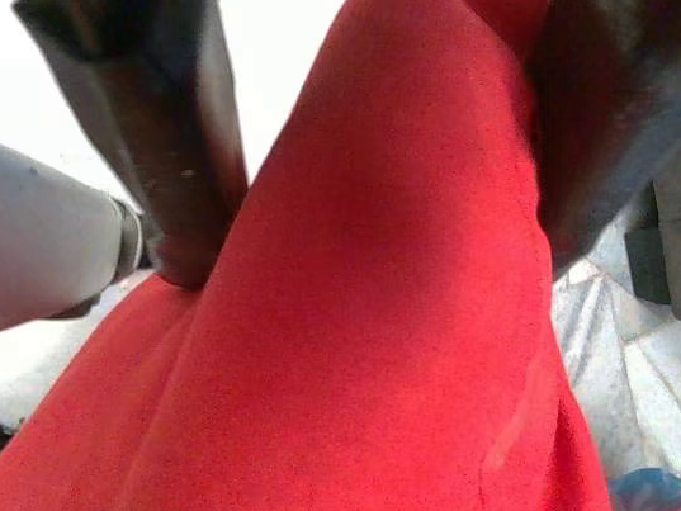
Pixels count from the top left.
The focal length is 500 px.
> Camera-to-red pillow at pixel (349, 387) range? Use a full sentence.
In this image, the depth of the red pillow at pixel (349, 387) is roughly 0.056 m.
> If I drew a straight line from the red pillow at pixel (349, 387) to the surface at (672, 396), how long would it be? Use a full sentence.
The distance from the red pillow at pixel (349, 387) to the surface at (672, 396) is 1.112 m.
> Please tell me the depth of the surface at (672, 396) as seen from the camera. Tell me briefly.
The depth at the surface at (672, 396) is 0.943 m.
